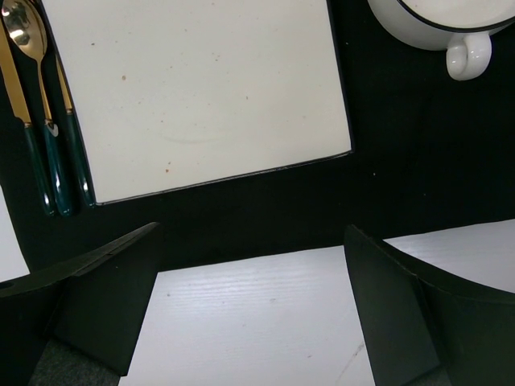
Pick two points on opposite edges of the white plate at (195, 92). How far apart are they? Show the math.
Actual span ≈ 20.9 cm
Edge pixels: (74, 101), (334, 49)
Span in pixels = √((334 - 74)² + (101 - 49)²) = 265 px
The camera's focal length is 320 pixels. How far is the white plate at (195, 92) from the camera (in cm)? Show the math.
Depth = focal length · actual span / span in pixels = 320 · 20.9 / 265 = 25.2 cm
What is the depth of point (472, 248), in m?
0.24
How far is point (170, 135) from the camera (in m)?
0.25
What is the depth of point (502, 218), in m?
0.23
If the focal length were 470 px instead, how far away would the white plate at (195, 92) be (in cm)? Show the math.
Depth = focal length · actual span / span in pixels = 470 · 20.9 / 265 = 37.1 cm
